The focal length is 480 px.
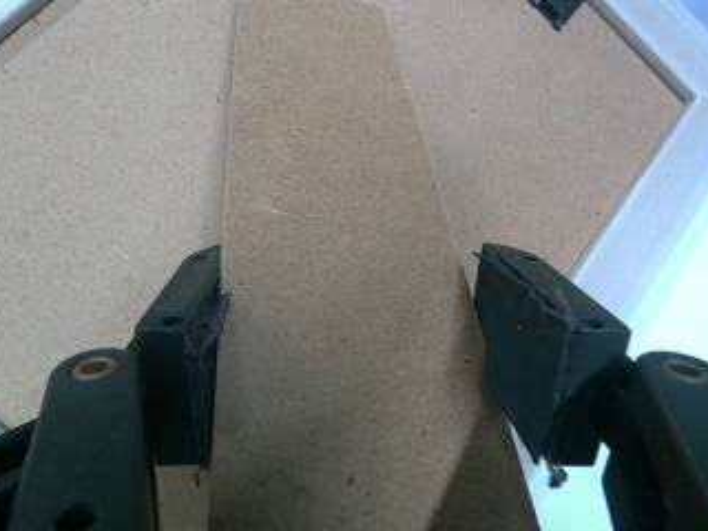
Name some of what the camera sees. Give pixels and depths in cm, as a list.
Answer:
- narrow brown fibreboard easel stand (332, 255): 9.8 cm

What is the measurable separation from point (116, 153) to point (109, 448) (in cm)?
11.8

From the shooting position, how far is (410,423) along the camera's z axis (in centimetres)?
8.6

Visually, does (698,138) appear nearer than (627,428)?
No

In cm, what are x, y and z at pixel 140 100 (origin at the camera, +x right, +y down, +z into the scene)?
(-7.0, -5.4, 15.1)

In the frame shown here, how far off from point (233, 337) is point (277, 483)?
27 mm

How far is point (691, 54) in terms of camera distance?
20.7 centimetres

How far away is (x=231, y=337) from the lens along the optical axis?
8.8cm

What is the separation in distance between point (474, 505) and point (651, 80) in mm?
193

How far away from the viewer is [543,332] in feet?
0.258

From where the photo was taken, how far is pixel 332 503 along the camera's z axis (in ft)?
0.254

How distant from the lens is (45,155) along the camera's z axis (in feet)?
0.464

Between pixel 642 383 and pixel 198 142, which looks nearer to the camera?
pixel 642 383

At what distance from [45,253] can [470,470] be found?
5.02 inches

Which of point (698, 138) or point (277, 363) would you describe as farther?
point (698, 138)

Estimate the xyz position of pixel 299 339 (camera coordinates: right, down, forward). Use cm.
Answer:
(-1.0, 1.4, 8.9)

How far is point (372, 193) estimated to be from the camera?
0.364 ft

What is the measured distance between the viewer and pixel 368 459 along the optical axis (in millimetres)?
82
